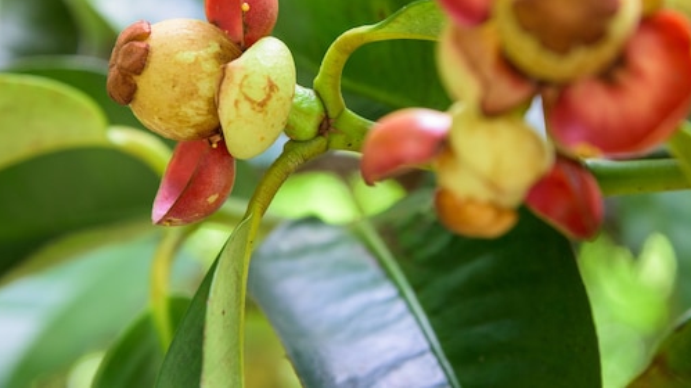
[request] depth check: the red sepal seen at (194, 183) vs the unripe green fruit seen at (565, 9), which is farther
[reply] red sepal
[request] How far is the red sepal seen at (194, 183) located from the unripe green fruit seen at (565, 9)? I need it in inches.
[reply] 3.1
